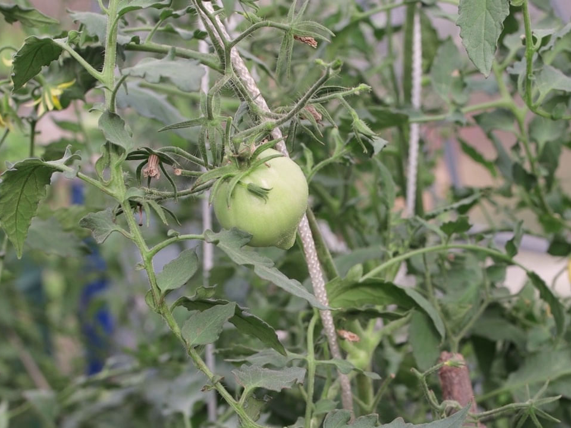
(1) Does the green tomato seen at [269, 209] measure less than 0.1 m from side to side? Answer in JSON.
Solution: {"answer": true}
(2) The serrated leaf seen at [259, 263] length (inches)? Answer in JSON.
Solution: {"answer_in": 3.4}
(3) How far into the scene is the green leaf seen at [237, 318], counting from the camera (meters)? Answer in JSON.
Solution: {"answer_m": 0.614}
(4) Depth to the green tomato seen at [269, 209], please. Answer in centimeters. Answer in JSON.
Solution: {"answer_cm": 58.6}
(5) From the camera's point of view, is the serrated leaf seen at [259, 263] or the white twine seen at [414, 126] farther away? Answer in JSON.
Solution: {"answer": "white twine"}
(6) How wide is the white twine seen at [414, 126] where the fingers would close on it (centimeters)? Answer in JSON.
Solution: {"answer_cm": 0.6}
